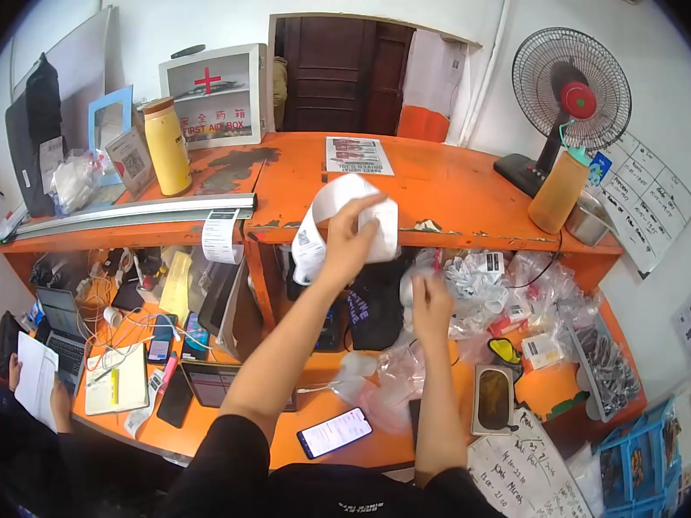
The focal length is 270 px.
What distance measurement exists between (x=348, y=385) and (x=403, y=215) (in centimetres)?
42.7

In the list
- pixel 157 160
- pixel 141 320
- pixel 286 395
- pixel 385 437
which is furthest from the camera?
pixel 141 320

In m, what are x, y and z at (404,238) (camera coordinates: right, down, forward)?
(0.099, -0.035, 0.443)

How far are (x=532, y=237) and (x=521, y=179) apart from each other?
258 mm

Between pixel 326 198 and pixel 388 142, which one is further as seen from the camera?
pixel 388 142

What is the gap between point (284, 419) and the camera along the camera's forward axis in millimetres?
552

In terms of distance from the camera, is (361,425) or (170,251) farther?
(170,251)

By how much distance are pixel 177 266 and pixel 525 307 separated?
1.064 meters

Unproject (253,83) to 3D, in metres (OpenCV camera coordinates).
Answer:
(-0.221, -0.426, 0.513)

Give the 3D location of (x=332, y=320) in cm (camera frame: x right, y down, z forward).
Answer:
(-3.3, 16.3, 69.1)

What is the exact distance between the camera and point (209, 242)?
1.330 ft

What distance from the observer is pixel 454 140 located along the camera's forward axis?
799 mm

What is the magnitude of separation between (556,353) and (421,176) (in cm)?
71.6

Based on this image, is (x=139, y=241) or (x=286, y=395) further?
(x=139, y=241)

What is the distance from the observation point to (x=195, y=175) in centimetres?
51.8

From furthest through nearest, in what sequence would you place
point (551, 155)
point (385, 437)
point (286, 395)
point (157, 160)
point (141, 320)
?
1. point (141, 320)
2. point (551, 155)
3. point (385, 437)
4. point (157, 160)
5. point (286, 395)

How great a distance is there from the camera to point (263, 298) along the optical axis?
59.5cm

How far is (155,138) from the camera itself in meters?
0.360

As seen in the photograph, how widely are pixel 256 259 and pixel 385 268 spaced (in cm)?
29.7

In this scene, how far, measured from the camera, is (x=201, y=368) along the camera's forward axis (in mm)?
477

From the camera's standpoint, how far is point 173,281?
0.679m

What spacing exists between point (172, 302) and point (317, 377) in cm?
50.2

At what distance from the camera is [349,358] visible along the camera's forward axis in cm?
62.2
